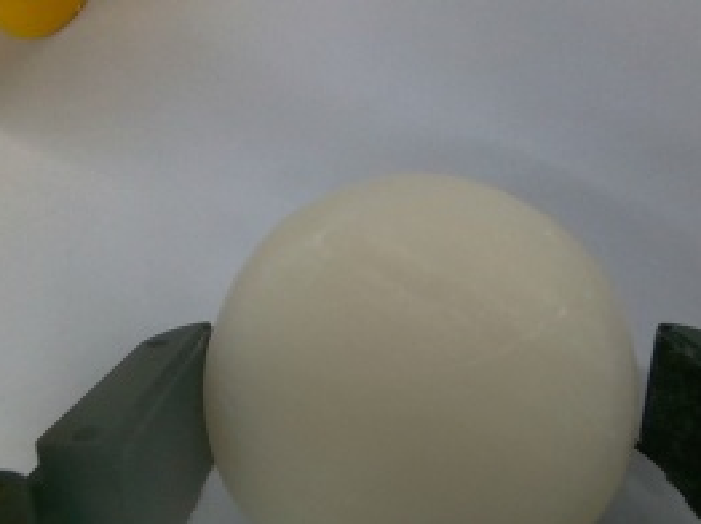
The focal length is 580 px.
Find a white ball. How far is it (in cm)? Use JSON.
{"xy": [424, 407], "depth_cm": 7.2}
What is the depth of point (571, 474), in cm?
7.3
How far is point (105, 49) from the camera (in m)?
0.14
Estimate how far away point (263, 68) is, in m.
0.13
